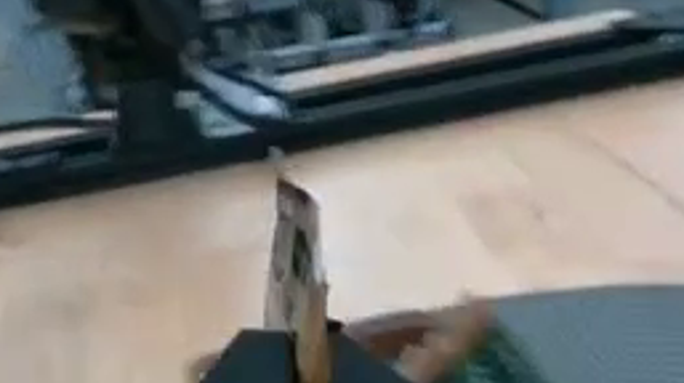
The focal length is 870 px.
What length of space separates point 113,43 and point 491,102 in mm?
241

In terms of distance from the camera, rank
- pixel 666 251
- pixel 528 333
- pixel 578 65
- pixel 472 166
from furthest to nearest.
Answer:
pixel 578 65 → pixel 472 166 → pixel 666 251 → pixel 528 333

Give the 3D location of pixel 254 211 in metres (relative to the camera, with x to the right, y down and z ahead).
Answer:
(-0.051, 0.011, 0.484)

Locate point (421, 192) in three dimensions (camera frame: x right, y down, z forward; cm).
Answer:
(4.0, 0.1, 47.7)

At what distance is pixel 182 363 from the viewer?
0.35 metres

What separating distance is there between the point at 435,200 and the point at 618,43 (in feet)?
0.72

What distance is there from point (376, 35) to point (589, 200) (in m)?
1.78

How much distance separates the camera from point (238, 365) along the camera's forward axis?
9.0 cm

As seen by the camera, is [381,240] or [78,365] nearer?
[78,365]

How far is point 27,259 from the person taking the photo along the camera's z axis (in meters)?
0.46

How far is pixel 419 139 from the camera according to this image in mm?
549

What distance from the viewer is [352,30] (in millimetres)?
2167

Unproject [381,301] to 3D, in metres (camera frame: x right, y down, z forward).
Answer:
(0.015, 0.047, 0.378)

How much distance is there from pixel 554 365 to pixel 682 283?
0.247 feet

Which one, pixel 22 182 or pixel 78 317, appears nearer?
pixel 78 317

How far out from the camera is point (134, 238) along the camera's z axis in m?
0.47

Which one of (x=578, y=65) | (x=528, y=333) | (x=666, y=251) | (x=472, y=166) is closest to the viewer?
(x=528, y=333)

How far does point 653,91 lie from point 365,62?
0.22 meters

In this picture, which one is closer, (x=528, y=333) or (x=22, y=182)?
(x=528, y=333)

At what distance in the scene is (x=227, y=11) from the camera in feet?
6.91

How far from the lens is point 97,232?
0.49 metres

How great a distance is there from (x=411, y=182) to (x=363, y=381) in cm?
40.7

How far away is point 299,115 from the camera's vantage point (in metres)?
0.56
